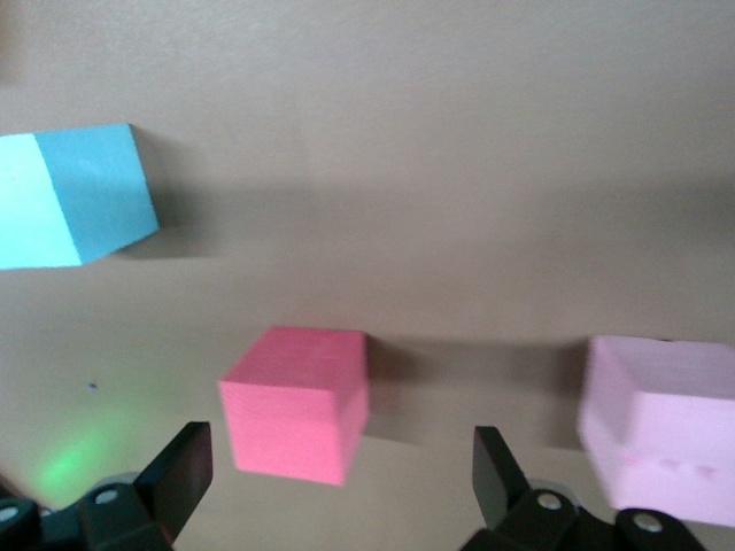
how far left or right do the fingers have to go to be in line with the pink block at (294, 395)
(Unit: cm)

left by 2.5 cm

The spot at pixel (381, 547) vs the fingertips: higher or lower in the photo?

lower

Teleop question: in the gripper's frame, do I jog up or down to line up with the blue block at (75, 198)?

up

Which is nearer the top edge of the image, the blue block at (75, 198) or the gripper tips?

the blue block at (75, 198)

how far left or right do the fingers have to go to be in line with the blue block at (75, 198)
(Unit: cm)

left by 12.8 cm

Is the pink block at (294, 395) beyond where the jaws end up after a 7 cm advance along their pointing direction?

no

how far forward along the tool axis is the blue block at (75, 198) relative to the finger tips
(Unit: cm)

about 5.0 cm

